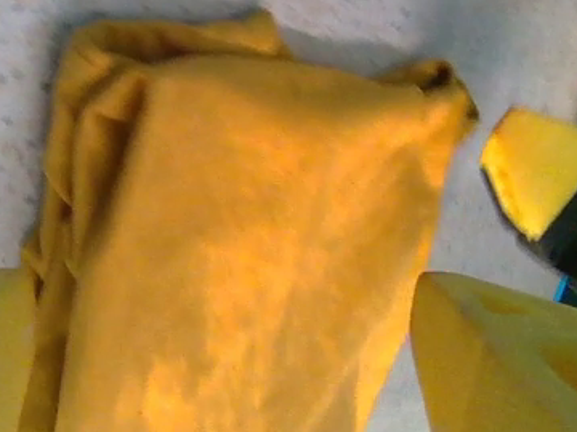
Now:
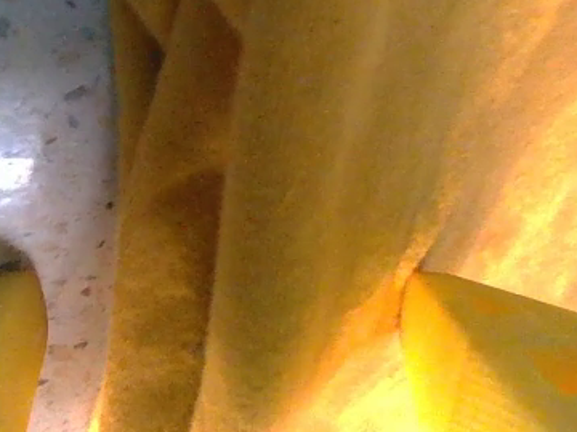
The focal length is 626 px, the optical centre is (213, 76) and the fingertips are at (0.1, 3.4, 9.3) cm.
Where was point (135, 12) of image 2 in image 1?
[31, 265]
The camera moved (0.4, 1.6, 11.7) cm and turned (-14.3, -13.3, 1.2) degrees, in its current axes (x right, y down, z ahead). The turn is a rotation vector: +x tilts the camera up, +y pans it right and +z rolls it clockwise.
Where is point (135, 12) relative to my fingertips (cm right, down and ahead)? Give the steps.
Match in image 1: (31, 265)
Lens distortion: too large to triangulate
Depth ≈ 7.5 cm
Right of the camera = (x - centre x) * depth / focal length = (135 - 213) * 7.5 / 626 = -0.9 cm
Down from the camera = (y - centre y) * depth / focal length = (12 - 76) * 7.5 / 626 = -0.8 cm
Offset = (right, down, depth) - fingertips = (-0.9, -0.8, 7.5) - (0.1, 3.4, 9.3) = (-1.0, -4.2, -1.8) cm
Is that point where the fingertips would close? no
